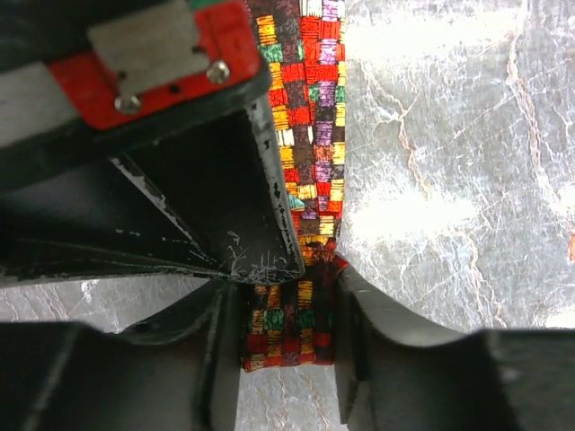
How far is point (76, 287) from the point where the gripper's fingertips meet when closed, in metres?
0.096

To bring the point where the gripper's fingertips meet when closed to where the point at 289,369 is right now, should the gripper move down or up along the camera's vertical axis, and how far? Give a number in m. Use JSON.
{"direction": "down", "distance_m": 0.054}

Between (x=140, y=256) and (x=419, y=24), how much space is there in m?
0.123

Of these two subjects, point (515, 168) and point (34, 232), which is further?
point (515, 168)

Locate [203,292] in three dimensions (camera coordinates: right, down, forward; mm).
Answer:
(-25, 21, 100)

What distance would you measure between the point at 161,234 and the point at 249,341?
0.054 meters

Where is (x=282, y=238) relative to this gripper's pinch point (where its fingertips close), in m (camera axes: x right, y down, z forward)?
(-0.001, -0.013, -0.050)

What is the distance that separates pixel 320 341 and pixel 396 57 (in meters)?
0.107

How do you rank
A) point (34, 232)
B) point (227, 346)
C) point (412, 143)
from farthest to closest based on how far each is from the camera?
point (412, 143) → point (227, 346) → point (34, 232)

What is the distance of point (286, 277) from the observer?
0.116 meters

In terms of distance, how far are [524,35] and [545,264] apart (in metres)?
0.095

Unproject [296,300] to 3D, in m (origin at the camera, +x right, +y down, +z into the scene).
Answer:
(0.001, 0.029, 0.125)

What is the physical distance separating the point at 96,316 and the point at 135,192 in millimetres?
116

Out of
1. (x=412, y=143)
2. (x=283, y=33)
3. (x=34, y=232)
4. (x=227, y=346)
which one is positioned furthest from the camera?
(x=412, y=143)

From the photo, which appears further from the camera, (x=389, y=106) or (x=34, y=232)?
(x=389, y=106)

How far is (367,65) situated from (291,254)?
7.8 centimetres

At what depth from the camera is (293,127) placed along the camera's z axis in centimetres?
12.8

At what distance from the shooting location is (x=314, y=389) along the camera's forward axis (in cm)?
17.2

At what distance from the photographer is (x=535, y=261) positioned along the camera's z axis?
0.154 meters

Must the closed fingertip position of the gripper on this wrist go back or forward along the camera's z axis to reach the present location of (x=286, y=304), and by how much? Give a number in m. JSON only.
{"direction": "back", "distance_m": 0.025}

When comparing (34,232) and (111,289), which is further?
(111,289)

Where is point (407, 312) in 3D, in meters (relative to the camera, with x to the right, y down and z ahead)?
(0.028, 0.023, 0.085)

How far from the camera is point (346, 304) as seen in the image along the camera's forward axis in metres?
0.094

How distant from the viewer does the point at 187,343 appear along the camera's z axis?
0.203 feet

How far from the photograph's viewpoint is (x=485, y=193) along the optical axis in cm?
14.5

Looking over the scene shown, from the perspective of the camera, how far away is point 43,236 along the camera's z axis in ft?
0.243

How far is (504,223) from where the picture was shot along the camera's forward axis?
5.86 inches
